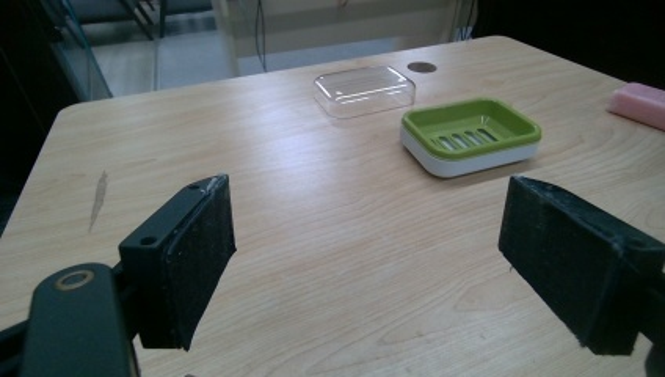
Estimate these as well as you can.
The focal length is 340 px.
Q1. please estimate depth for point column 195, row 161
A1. Its depth is about 38.1cm.

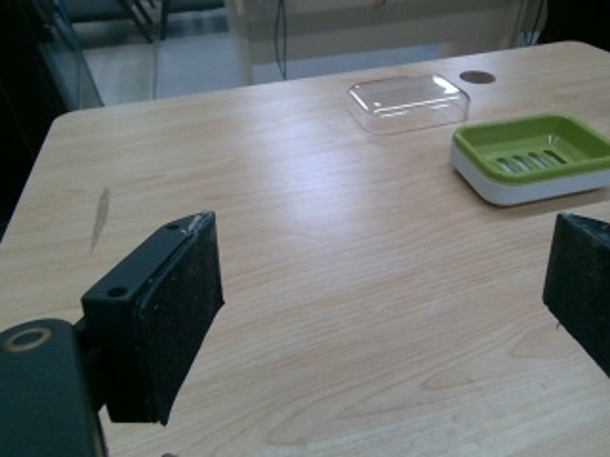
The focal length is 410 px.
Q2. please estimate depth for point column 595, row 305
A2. Its depth is about 8.2cm.

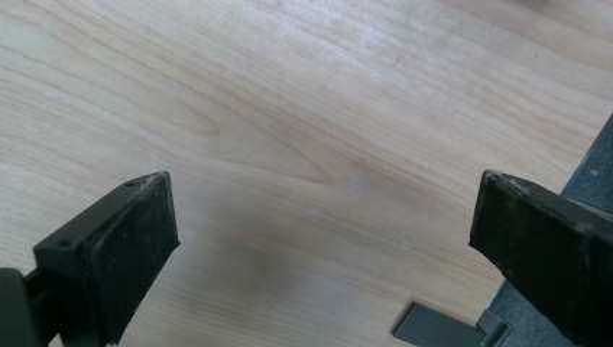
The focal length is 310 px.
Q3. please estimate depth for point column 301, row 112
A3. Its depth is about 12.1cm.

